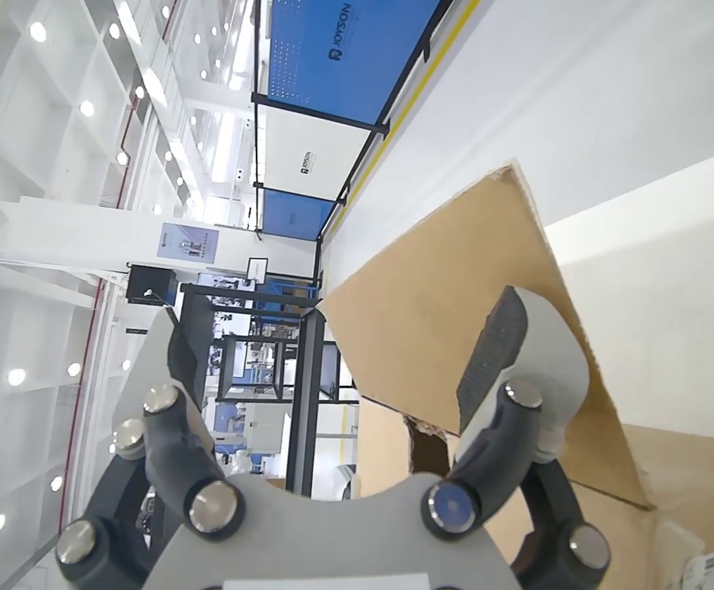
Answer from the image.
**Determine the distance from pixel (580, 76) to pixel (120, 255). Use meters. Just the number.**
4.08

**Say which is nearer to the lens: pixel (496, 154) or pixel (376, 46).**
pixel (496, 154)

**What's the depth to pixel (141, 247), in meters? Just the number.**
3.37

